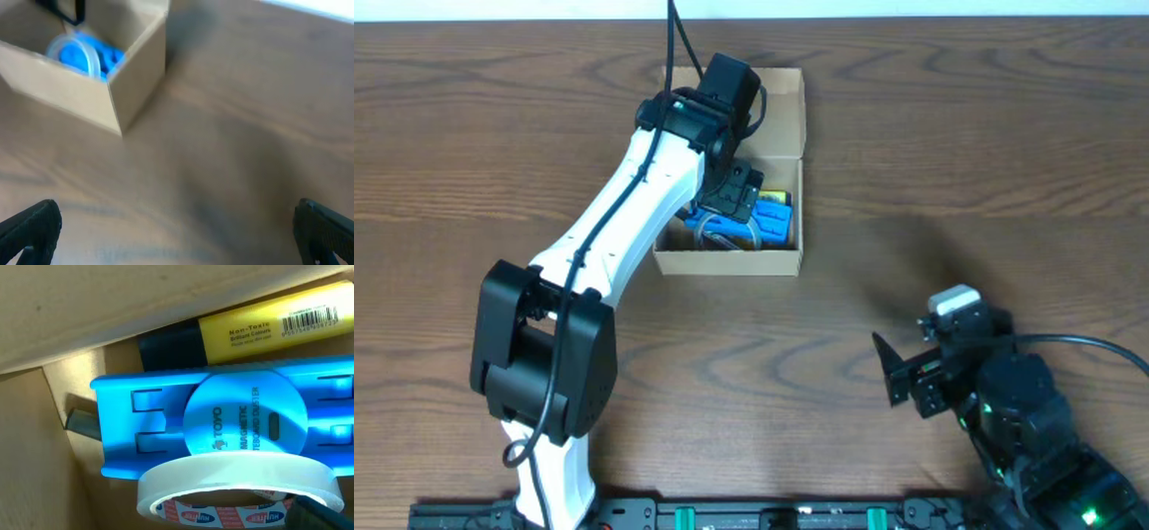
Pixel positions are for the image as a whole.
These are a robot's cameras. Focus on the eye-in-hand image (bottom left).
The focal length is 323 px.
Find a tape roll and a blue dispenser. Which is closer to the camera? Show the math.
Tape roll: at (239, 482), depth ~ 11.4 cm
Blue dispenser: at (260, 419), depth ~ 13.5 cm
Comparison: 11.4 < 13.5
Closer to the camera: tape roll
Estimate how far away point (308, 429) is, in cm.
14.5
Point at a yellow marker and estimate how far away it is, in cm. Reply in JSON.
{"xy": [278, 319], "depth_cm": 15.4}
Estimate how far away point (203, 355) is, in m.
0.16
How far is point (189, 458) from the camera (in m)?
0.12
